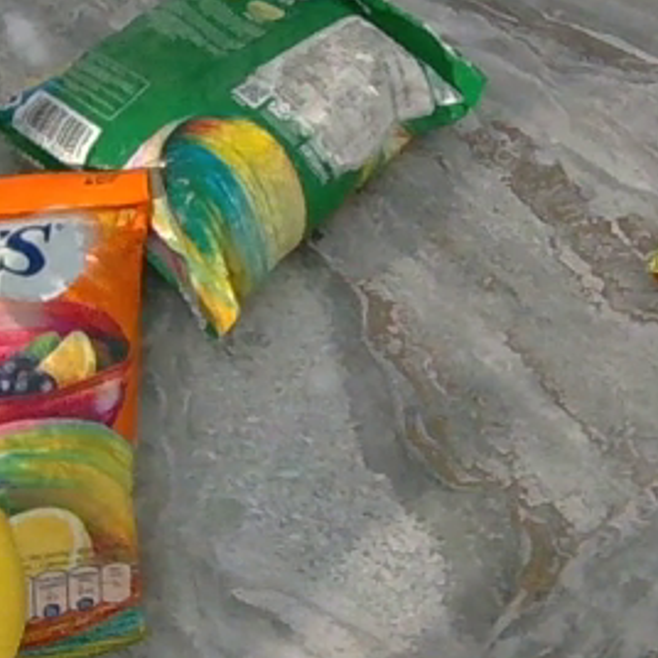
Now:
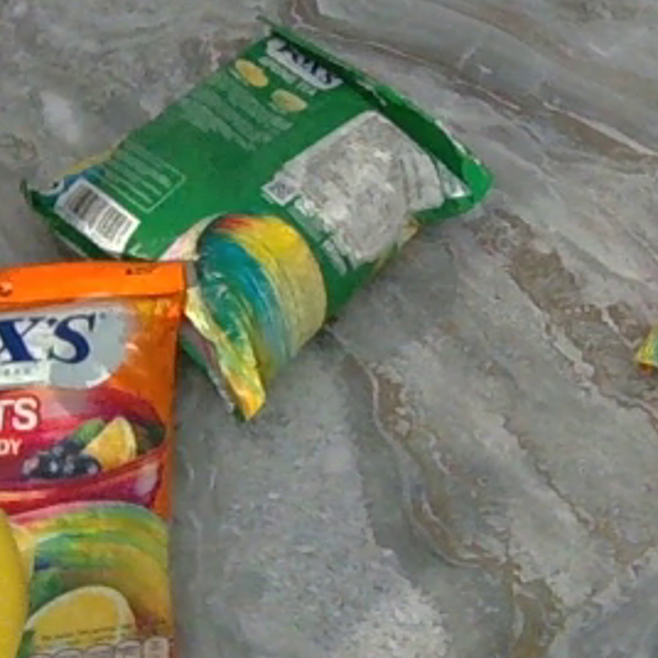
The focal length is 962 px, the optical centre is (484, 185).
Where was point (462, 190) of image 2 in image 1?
[454, 96]
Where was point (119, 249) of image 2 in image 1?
[79, 160]
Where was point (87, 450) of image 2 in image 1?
[41, 366]
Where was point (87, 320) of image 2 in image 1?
[42, 231]
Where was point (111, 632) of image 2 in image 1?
[65, 557]
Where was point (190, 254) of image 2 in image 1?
[155, 161]
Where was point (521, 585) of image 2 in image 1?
[528, 509]
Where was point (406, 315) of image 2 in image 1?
[397, 230]
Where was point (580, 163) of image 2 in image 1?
[584, 74]
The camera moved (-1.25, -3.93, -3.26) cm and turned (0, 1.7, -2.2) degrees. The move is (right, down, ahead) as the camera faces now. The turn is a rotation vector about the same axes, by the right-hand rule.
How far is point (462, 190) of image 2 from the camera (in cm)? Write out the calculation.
Match in image 1: (454, 96)
Lens distortion: small
With the camera's turn undone = (454, 96) rotated by (0, -1.7, 2.2) degrees = (429, 94)
Disparity in y = 94 - 190 = -96 px
Pixels from centre = 94 - 185 = -91 px
Depth = (focal length × move down - pixels from centre × move ahead) / disparity = (962 × (-3.93) - (-91) × (-3.26)) / (-96) = (-3780.66 - 296.66) / (-96) = -4077.32 / (-96) = 42.5 cm
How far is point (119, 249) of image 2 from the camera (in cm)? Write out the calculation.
Match in image 1: (79, 160)
Lens distortion: small
With the camera's turn undone = (79, 160) rotated by (0, -1.7, 2.2) degrees = (46, 143)
Disparity in y = 143 - 249 = -106 px
Pixels from centre = 143 - 185 = -42 px
Depth = (focal length × move down - pixels from centre × move ahead) / disparity = (962 × (-3.93) - (-42) × (-3.26)) / (-106) = (-3780.66 - 136.92) / (-106) = -3917.58 / (-106) = 37.0 cm
